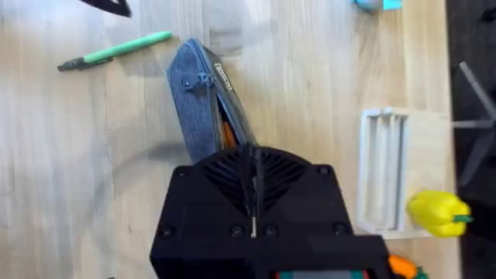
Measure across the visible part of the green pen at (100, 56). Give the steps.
Real size ≈ 14.8 cm
Opposite edges: (59, 70), (171, 34)
Apparent size = √((171 - 59)² + (70 - 34)²) = 118 px
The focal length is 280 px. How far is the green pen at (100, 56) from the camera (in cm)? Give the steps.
Distance = focal length · real size / apparent size = 280 · 14.8 / 118 = 35.1 cm
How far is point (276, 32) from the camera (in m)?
0.427
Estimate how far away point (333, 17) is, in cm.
45.1
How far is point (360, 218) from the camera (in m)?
0.439
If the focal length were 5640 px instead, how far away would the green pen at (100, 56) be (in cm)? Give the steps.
Distance = focal length · real size / apparent size = 5640 · 14.8 / 118 = 707.4 cm
